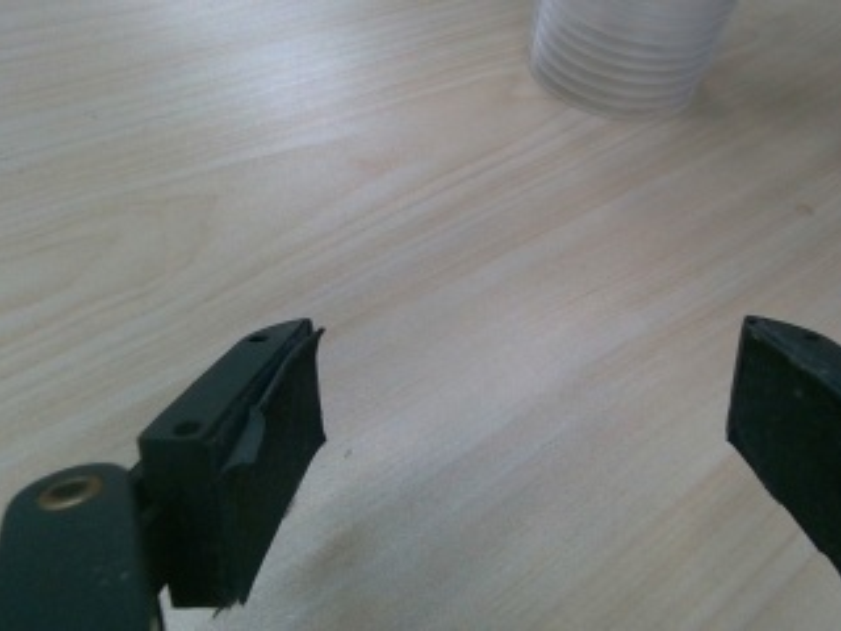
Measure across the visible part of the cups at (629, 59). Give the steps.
Real span ≈ 6.6 cm
Endpoints: (532, 59), (710, 59)
Span in the image = 710 - 532 = 178 px
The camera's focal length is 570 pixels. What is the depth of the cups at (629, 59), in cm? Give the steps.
Depth = focal length × real span / span in the image = 570 × 6.6 / 178 = 21.1 cm
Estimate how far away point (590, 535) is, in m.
0.131
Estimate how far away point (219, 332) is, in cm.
14.9
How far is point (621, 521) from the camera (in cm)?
13.3
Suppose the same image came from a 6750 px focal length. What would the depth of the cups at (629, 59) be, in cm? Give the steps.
Depth = focal length × real span / span in the image = 6750 × 6.6 / 178 = 250.3 cm
